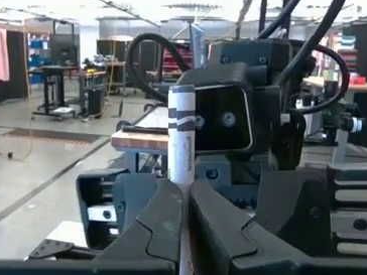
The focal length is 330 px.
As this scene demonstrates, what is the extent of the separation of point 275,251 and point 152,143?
1.486 meters

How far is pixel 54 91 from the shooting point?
229.16 inches

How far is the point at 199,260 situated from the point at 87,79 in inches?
240.16

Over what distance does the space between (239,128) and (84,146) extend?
172.44 inches

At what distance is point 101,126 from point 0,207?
2.886 m

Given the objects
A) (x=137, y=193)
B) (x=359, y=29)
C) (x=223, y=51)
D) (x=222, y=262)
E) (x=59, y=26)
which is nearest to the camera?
(x=222, y=262)

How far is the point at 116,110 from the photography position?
19.203 feet

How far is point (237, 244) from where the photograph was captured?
6.5 cm

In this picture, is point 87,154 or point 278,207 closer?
point 278,207

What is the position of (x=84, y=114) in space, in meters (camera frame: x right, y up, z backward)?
(-1.787, 0.414, -5.733)

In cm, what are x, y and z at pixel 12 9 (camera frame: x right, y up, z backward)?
(-281.2, 210.8, -513.0)

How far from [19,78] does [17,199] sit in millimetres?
3574

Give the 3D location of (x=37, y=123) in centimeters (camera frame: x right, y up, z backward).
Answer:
(-243.9, 23.5, -526.3)

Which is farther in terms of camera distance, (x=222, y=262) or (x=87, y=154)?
(x=87, y=154)

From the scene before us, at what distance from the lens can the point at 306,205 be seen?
153 millimetres

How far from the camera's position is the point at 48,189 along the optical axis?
9.700 ft

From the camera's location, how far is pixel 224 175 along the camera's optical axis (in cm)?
19.2

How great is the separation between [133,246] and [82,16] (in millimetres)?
5878

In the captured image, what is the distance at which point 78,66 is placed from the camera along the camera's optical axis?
5.582 metres

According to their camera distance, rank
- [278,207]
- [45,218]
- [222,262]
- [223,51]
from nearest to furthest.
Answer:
[222,262], [278,207], [223,51], [45,218]

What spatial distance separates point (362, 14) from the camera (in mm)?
4883

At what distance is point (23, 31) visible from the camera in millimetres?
5325

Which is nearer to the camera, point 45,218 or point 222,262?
point 222,262
